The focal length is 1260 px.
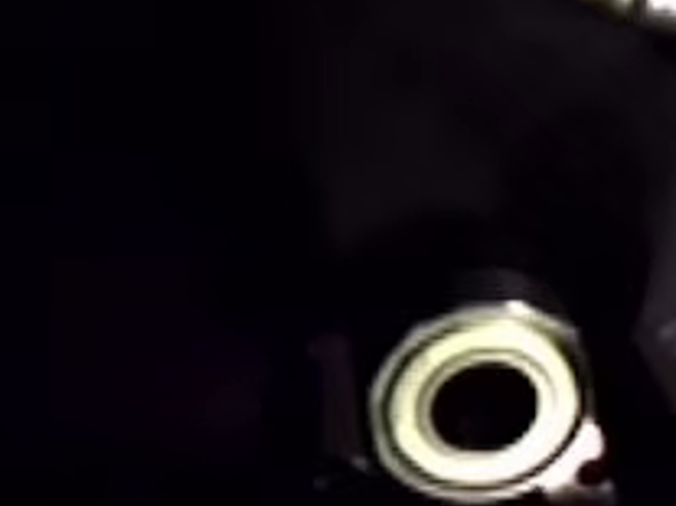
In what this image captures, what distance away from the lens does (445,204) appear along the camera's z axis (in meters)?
0.170

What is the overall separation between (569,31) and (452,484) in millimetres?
68

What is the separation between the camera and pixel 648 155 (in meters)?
0.170

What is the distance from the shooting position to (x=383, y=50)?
0.159 metres

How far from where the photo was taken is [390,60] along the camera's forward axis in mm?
160

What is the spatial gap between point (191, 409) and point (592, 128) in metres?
0.071

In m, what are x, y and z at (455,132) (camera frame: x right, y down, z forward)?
(0.016, -0.016, 0.166)

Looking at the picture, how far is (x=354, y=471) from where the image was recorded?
13.8 centimetres

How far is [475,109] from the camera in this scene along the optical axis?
16.4cm

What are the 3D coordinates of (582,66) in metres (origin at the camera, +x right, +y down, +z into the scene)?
(0.032, -0.025, 0.163)

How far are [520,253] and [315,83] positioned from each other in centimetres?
3.9

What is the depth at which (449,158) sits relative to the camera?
167 millimetres

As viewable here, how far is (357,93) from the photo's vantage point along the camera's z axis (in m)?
0.162

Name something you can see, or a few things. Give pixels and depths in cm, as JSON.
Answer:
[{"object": "black tray", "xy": [66, 24], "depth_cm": 15.5}, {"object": "bearing", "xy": [481, 399], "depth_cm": 18.2}]
